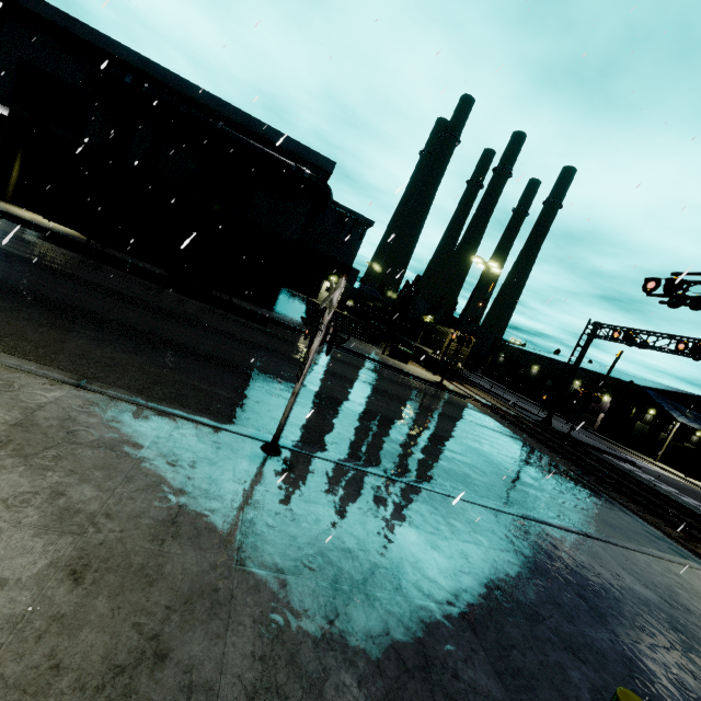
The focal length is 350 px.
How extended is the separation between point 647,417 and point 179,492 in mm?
60887

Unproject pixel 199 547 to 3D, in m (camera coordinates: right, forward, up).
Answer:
(-1.37, 3.19, -1.79)

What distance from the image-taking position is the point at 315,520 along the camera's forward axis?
167 inches

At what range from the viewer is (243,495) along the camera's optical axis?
414 cm

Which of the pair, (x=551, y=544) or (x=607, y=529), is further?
(x=607, y=529)

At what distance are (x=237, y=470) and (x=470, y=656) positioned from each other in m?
3.18

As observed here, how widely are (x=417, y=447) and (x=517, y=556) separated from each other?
4.22 m

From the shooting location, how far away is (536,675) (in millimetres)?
3395

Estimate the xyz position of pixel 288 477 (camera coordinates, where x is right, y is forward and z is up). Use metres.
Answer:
(-0.87, 4.93, -1.78)

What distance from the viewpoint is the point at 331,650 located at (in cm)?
278

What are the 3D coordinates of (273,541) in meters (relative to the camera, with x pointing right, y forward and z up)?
(-0.80, 3.63, -1.98)

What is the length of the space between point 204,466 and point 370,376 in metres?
13.3

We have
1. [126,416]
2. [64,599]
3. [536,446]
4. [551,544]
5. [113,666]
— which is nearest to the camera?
[113,666]

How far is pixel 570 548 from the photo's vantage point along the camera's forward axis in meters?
6.66

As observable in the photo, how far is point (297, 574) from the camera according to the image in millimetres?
3354

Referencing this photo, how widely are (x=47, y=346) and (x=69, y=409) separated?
9.24 feet

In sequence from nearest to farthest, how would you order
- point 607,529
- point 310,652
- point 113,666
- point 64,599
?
1. point 113,666
2. point 64,599
3. point 310,652
4. point 607,529

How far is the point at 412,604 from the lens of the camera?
361cm

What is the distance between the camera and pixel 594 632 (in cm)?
444

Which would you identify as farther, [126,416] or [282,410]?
[282,410]

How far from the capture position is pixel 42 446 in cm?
356

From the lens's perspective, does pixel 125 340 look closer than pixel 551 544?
No

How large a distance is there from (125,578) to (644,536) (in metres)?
13.7
